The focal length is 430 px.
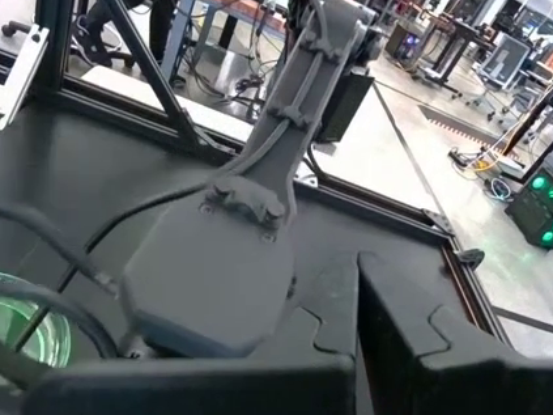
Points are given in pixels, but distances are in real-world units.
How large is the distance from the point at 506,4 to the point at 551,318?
373.6 cm

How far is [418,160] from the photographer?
11.315 ft

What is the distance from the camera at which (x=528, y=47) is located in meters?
4.436

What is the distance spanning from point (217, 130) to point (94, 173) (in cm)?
24.3

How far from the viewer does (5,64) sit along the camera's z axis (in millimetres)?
653

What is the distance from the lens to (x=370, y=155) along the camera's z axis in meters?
3.137

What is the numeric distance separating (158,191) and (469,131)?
466.4 cm

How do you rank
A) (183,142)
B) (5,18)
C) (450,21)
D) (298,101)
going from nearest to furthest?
(298,101), (183,142), (5,18), (450,21)

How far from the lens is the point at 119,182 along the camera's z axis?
57.4 cm

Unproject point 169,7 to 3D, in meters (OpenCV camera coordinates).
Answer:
(-0.462, -0.869, 1.858)

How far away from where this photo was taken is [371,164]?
3.022 m

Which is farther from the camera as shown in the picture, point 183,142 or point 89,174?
point 183,142

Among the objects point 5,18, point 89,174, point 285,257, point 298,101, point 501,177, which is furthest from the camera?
point 501,177

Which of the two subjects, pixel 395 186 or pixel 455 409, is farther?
pixel 395 186

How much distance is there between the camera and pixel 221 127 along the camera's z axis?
0.781m

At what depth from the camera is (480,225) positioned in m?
2.964

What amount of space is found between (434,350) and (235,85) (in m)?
2.893

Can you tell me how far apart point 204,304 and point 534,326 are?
2.598 metres

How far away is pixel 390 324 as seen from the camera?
69 mm

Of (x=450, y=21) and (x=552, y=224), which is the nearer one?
(x=552, y=224)

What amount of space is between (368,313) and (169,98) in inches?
24.83

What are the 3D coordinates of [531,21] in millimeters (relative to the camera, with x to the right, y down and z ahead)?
(2800, -2040, 4400)

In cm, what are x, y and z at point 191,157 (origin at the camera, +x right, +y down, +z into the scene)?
(-13.3, -7.9, 68.3)
